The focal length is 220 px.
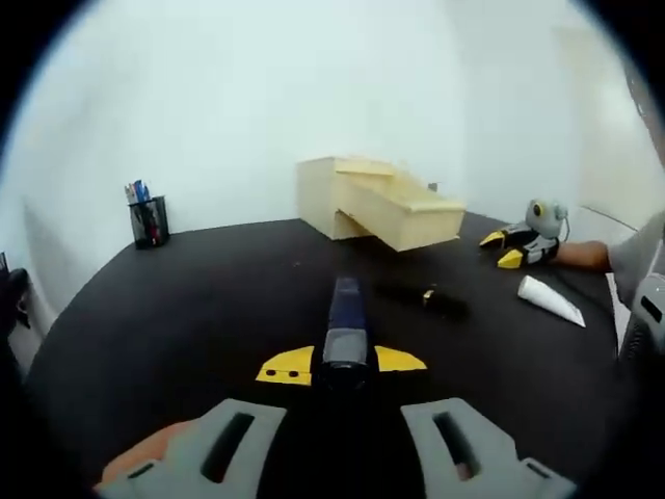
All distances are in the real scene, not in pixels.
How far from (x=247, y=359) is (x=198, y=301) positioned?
10.3 cm

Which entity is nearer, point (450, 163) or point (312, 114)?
point (312, 114)

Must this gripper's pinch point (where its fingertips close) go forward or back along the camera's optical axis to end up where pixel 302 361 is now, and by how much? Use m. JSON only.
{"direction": "back", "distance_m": 0.033}

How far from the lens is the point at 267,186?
51.1cm

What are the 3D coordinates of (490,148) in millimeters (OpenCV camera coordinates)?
(644, -422, 675)

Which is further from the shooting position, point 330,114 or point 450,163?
point 450,163

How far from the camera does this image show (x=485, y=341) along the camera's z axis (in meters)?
0.14

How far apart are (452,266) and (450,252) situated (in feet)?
0.23

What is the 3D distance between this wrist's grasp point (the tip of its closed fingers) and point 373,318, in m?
0.07

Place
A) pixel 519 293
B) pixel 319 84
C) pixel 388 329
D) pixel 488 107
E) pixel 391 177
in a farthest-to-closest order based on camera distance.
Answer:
pixel 488 107 > pixel 319 84 > pixel 391 177 > pixel 519 293 > pixel 388 329

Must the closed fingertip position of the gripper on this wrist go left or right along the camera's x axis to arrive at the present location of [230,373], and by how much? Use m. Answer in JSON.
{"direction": "left", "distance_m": 0.069}

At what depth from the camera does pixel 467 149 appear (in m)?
0.78

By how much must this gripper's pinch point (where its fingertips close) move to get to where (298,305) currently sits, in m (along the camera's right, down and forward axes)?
(-0.033, 0.003, 0.079)

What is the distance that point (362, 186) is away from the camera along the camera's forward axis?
0.965ft

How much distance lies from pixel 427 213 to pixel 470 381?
0.18 metres

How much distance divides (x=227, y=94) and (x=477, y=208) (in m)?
1.00

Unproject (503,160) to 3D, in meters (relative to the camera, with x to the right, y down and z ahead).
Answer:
(0.673, -0.358, 0.640)

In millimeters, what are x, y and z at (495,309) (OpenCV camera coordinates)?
(171, 64, 185)

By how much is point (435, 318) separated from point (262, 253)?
0.26 m

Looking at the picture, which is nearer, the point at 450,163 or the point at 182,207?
the point at 182,207

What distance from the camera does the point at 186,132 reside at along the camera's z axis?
0.37m

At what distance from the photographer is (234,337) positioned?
0.501 feet

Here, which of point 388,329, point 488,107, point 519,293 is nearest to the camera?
point 388,329

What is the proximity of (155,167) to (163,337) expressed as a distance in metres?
0.45

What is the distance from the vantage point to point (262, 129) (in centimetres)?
45.3

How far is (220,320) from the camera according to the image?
17.0 centimetres

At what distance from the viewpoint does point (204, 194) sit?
0.44 m
